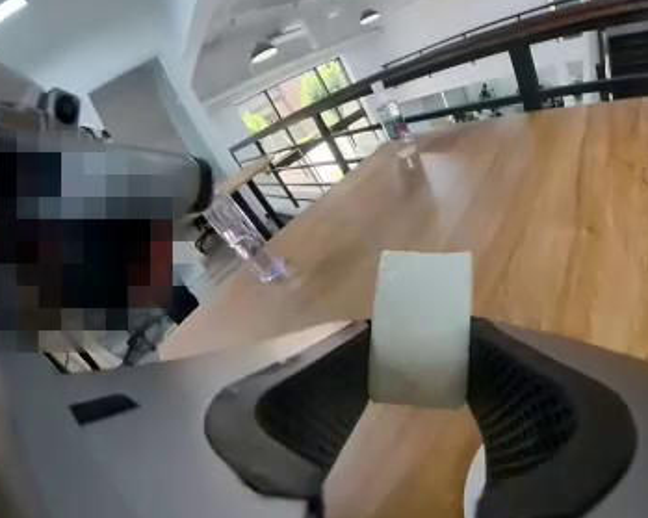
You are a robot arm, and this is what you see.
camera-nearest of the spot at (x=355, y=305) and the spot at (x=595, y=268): spot at (x=595, y=268)
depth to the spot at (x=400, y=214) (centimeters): 53.2
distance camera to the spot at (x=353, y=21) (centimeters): 490.8
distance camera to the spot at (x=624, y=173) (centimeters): 23.9
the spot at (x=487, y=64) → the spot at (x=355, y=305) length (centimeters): 556.3
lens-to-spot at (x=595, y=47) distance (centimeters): 196.8
